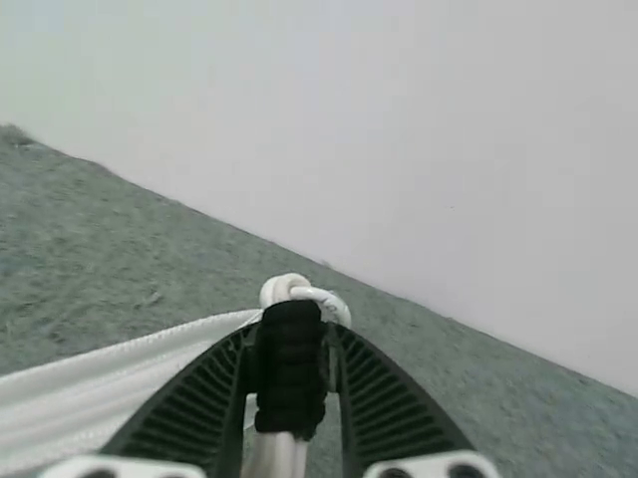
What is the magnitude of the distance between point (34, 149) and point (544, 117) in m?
0.554

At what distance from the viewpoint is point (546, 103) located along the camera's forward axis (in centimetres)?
39.7

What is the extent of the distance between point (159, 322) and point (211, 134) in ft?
0.683

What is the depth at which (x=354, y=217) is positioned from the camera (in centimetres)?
49.3

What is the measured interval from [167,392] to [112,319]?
0.322 m

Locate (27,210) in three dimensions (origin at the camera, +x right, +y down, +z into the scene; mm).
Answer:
(-301, -29, 451)

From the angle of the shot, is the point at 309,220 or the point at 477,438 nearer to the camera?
the point at 477,438

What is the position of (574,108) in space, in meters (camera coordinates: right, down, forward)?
(0.214, -0.115, 0.393)

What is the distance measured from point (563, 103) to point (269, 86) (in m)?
0.271

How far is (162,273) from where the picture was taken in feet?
1.438

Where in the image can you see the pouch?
[100, 383]

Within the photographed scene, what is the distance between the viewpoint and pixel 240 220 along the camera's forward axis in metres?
0.526

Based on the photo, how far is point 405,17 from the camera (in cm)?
38.9

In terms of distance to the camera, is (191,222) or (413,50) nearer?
(413,50)

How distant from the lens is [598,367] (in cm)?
51.7

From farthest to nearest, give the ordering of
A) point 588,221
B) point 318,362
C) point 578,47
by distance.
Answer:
1. point 588,221
2. point 578,47
3. point 318,362

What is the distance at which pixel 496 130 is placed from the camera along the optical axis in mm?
418

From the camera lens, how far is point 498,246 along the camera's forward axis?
0.472m
